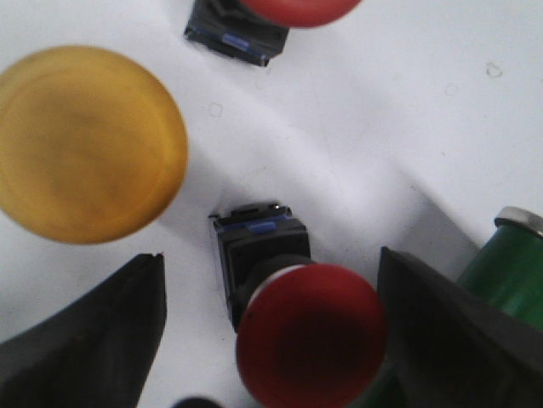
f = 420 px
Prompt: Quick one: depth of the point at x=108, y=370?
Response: 8.4 centimeters

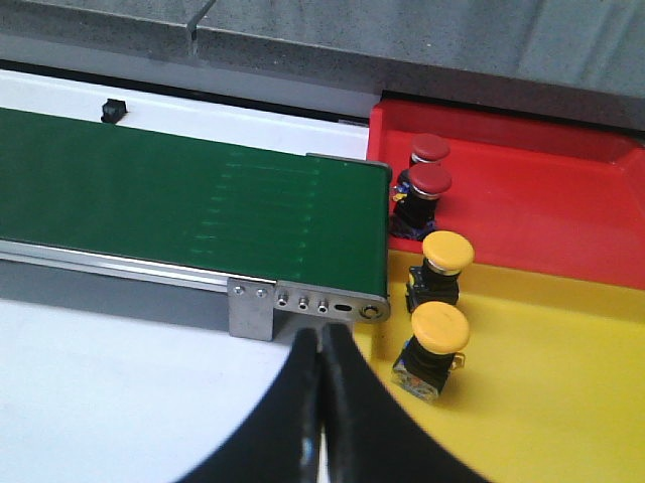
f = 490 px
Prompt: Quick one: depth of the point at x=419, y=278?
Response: 39.0 centimeters

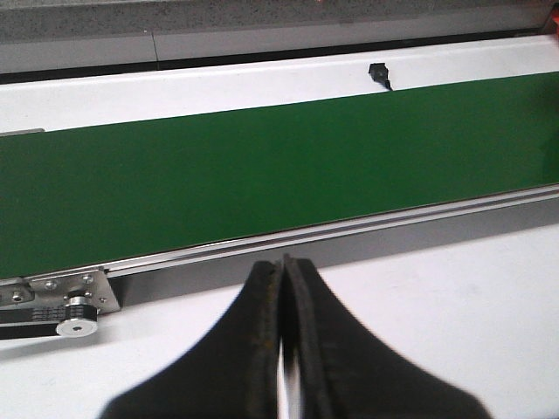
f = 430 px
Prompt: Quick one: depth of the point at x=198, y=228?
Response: 33.2 centimeters

